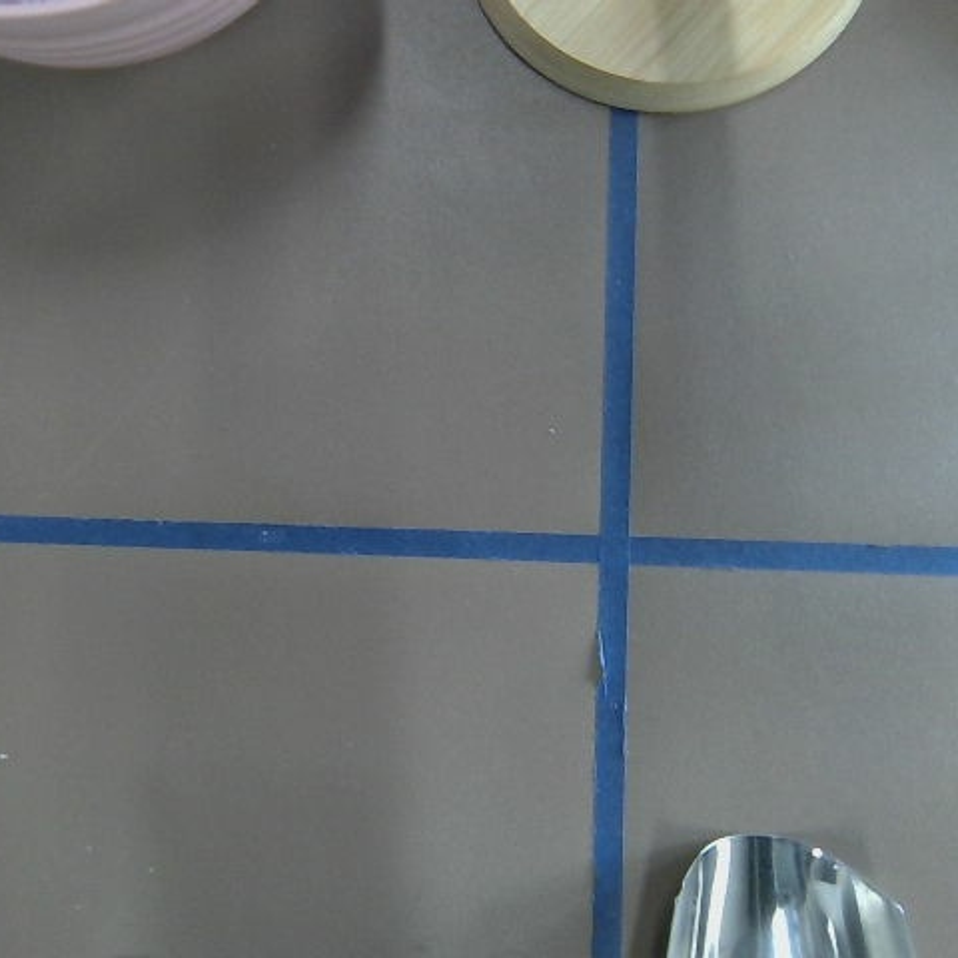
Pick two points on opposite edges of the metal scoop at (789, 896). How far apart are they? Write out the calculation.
Real size ≈ 6.5 cm
Edges: (679, 896), (883, 896)
Size in the image = 883 - 679 = 204 px
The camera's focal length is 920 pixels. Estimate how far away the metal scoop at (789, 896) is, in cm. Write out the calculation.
Depth = focal length · real size / size in the image = 920 · 6.5 / 204 = 29.3 cm
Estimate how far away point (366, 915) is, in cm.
31.9
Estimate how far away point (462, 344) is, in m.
0.330
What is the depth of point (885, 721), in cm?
31.1
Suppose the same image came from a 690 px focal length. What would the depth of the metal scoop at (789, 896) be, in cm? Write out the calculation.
Depth = focal length · real size / size in the image = 690 · 6.5 / 204 = 22.0 cm
